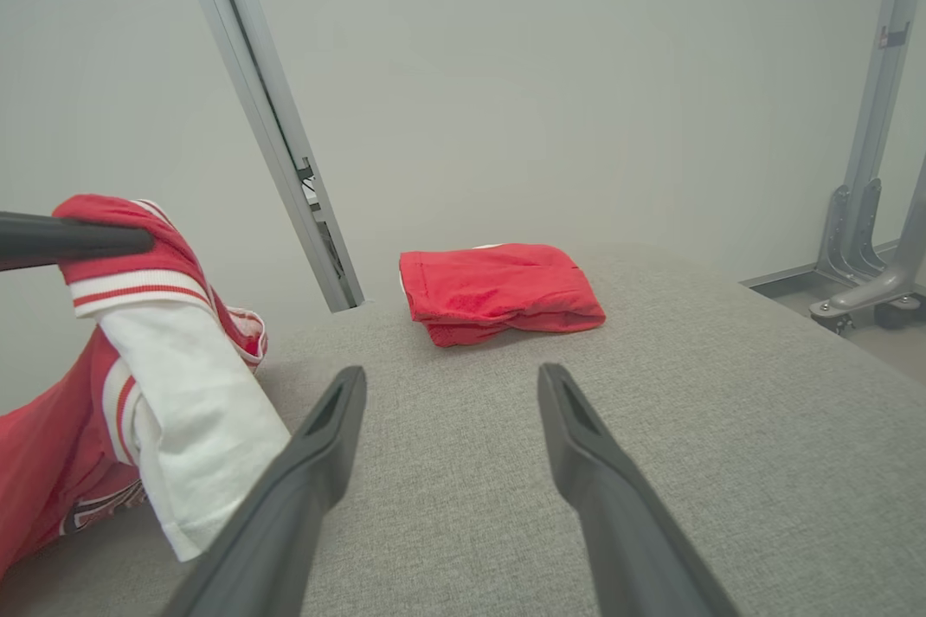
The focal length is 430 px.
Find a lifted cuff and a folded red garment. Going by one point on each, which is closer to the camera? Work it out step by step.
Lifted cuff: pixel (140, 279), depth ~ 18.1 cm
Folded red garment: pixel (499, 292), depth ~ 33.6 cm
Comparison: 18.1 < 33.6
Closer: lifted cuff
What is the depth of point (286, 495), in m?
0.071
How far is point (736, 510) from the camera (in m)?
0.192
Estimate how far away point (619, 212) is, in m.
0.802
